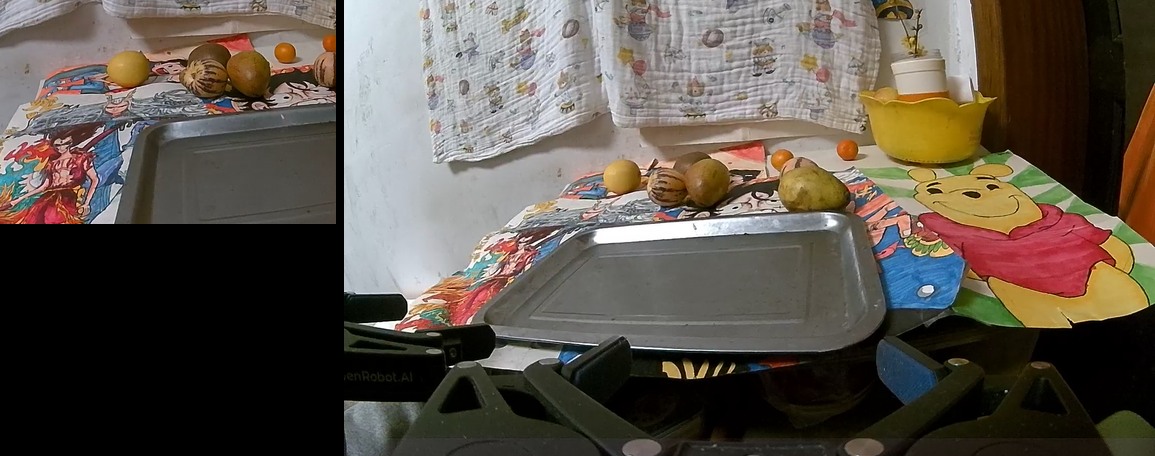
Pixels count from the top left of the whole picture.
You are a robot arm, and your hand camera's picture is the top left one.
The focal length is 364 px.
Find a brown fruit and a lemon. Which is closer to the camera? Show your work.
Brown fruit: at (248, 73), depth ≈ 43.3 cm
Lemon: at (128, 68), depth ≈ 51.6 cm
Comparison: 43.3 < 51.6
Answer: brown fruit
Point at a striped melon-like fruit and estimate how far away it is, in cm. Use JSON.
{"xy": [204, 77], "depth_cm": 43.6}
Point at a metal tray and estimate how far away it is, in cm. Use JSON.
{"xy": [304, 178], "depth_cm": 28.8}
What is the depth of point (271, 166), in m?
0.310
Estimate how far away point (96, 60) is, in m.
0.648
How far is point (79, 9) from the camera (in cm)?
59.8
